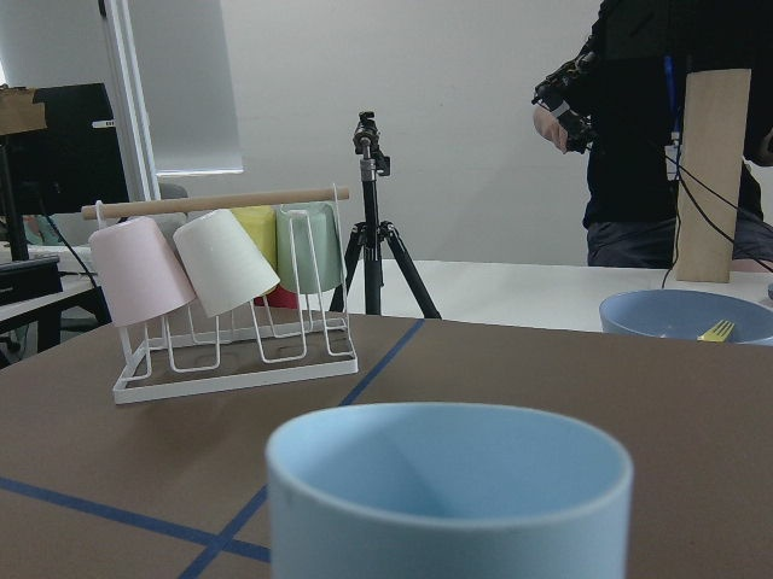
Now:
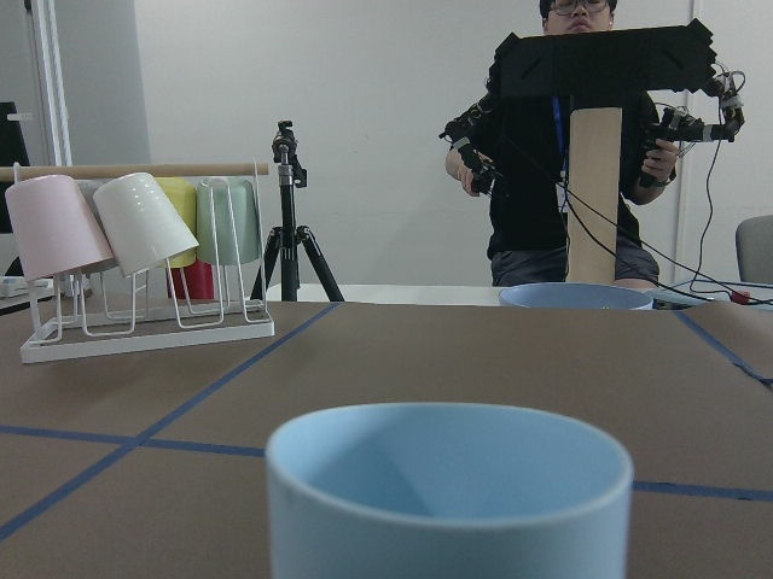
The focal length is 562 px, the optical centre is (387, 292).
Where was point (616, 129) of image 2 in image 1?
[742, 94]
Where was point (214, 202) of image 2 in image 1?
[293, 233]
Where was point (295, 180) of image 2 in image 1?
[377, 171]
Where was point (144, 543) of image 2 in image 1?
out of view
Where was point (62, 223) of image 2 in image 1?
[144, 270]
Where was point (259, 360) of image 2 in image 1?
hidden
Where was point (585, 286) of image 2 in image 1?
[696, 295]
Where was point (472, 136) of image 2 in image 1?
[567, 96]
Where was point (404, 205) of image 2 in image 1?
[490, 161]
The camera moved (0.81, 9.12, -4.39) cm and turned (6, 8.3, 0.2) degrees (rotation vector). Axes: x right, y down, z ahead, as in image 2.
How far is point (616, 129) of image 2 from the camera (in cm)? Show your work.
Match in image 1: (742, 94)
Lens distortion: small
Without the rotation = (742, 94) rotated by (-6, -8.3, -0.2) degrees = (628, 169)
Disparity in y = 169 − 129 = 40 px
Pixels from centre = 169 − 292 = -123 px
Depth = (focal length × move down − pixels from centre × move ahead) / disparity = (562 × 9.12 − (-123) × (-4.39)) / 40 = (5125.44 − 539.97) / 40 = 4585.47 / 40 = 114.6 cm
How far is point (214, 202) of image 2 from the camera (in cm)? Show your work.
Match in image 1: (293, 233)
Lens distortion: small
Without the rotation = (293, 233) rotated by (-6, -8.3, -0.2) degrees = (207, 292)
Disparity in y = 292 − 202 = 90 px
Pixels from centre = 292 − 292 = 0 px
Depth = (focal length × move down − pixels from centre × move ahead) / disparity = (562 × 9.12 − 0 × (-4.39)) / 90 = (5125.44 − 0) / 90 = 5125.44 / 90 = 56.9 cm
